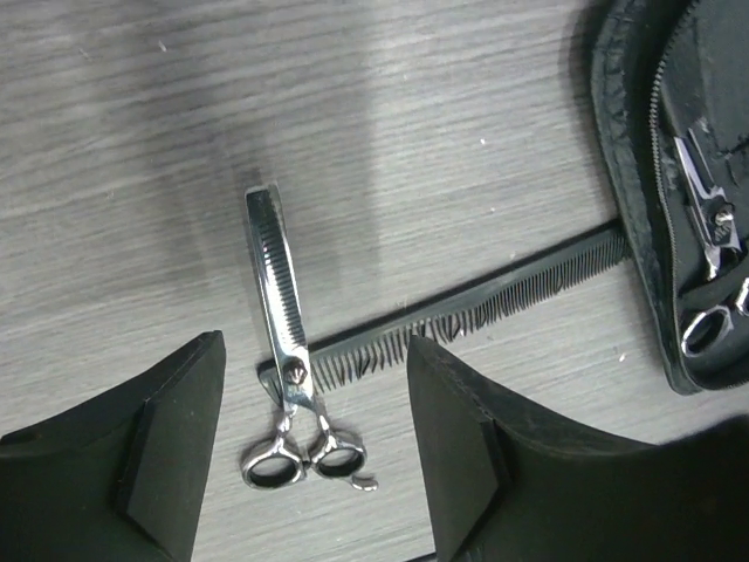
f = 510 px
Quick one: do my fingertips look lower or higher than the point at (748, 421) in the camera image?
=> higher
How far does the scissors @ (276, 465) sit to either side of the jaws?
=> left: 1.7 cm
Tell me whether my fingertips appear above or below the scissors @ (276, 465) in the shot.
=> above
